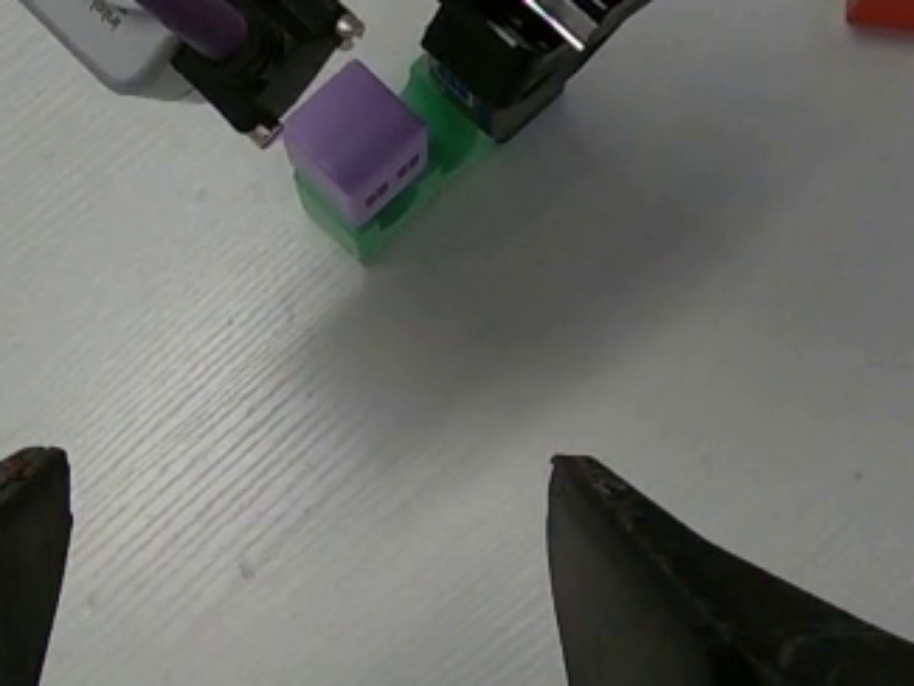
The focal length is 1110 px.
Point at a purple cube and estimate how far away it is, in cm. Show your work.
Position in the image: (352, 139)
Opposite edges: (313, 186), (401, 99)
Apparent size = sqrt((401 - 313)**2 + (186 - 99)**2) = 124 px
Physical size ~ 3.4 cm
Depth = focal length * physical size / apparent size = 1110 * 3.4 / 124 = 30.4 cm
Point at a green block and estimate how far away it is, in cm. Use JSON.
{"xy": [459, 144], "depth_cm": 33.5}
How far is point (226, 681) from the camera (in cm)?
33.4
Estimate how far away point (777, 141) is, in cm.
35.4
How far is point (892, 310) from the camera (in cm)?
34.1
